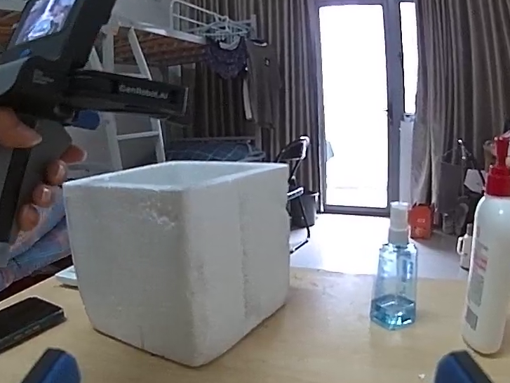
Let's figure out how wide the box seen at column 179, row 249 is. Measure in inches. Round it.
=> 9
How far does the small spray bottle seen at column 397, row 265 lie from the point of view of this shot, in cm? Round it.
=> 41
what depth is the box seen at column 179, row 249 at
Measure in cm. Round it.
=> 34
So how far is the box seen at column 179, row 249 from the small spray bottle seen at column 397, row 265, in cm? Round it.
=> 22
